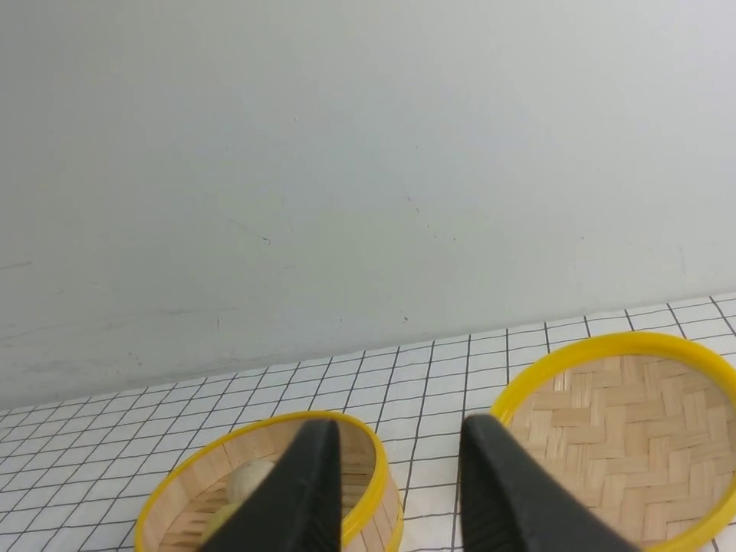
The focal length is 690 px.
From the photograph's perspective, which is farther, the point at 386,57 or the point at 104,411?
the point at 104,411

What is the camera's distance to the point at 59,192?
937 mm

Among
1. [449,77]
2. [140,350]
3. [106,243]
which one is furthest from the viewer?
[140,350]

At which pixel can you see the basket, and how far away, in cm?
[170, 501], 64.5 cm

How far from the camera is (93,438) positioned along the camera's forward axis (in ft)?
3.10

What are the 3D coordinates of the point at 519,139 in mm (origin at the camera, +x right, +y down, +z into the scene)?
(171, -154, 787)

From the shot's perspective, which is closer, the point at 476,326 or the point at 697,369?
the point at 697,369

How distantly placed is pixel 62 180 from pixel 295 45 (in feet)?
1.24

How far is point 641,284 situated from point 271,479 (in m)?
0.82

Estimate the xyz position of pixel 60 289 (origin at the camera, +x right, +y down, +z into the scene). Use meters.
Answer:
(-0.444, 0.020, 1.011)

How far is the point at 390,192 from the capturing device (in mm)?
845

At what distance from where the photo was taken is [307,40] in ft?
2.57

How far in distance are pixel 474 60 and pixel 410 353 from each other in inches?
14.73

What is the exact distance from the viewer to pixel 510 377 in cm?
78.6

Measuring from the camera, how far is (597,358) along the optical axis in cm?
64.2

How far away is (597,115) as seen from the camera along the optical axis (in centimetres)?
76.1

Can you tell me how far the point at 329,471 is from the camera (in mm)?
98

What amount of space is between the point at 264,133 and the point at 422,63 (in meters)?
0.21
